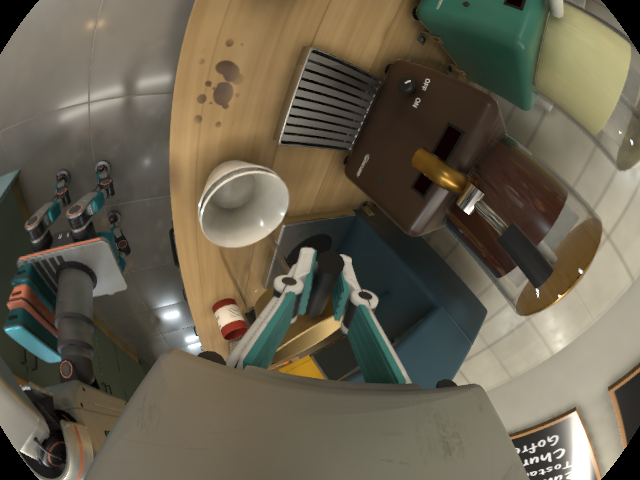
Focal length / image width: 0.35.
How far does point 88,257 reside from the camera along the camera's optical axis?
486 mm

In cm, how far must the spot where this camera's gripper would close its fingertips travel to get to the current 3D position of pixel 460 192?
15.9

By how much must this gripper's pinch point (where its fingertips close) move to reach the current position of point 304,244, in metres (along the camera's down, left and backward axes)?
(-0.016, 0.036, -0.316)

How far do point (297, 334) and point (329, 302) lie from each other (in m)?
0.044

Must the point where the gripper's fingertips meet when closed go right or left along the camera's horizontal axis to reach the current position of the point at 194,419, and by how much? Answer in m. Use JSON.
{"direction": "left", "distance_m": 0.027}

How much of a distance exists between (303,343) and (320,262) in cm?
18.3

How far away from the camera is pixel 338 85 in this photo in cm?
25.1

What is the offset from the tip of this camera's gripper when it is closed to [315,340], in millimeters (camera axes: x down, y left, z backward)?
(107, 9, -105)

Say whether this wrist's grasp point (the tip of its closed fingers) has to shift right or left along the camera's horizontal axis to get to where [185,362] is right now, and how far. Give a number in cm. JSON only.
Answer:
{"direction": "left", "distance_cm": 3.5}

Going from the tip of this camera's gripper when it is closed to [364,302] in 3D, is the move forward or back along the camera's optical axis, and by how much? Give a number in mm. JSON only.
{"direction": "back", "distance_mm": 52}

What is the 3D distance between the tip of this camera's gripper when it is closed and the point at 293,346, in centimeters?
14.9

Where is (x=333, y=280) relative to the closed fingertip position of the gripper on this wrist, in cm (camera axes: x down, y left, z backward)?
(-0.1, -0.6, 3.1)

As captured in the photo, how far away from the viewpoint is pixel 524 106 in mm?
254

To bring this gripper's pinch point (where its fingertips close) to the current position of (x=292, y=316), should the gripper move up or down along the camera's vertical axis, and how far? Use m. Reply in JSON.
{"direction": "down", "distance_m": 0.018}

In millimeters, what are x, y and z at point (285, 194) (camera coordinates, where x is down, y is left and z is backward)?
(-59, 45, -282)

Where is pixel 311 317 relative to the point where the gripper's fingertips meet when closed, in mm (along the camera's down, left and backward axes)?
(42, 10, -17)

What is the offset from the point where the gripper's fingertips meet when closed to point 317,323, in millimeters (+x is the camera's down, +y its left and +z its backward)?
(46, 5, -13)

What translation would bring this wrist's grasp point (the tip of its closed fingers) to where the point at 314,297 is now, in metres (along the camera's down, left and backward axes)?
(0.016, 0.007, 0.010)

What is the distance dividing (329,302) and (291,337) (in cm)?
4.9

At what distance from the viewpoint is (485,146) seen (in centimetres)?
22.1
